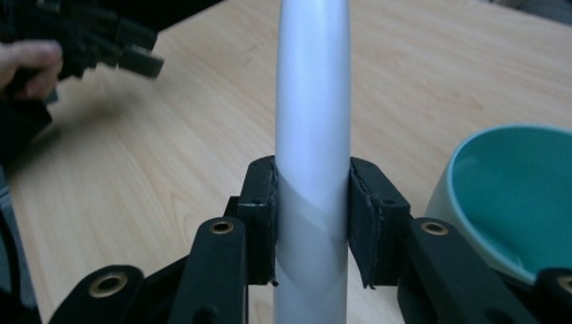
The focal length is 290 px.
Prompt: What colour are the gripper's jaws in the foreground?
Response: The gripper's jaws are black.

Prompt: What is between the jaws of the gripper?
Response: A smooth, upright rod is between the gripper's jaws.

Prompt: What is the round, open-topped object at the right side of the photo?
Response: A bowl or cup

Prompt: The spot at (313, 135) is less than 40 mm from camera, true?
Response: no

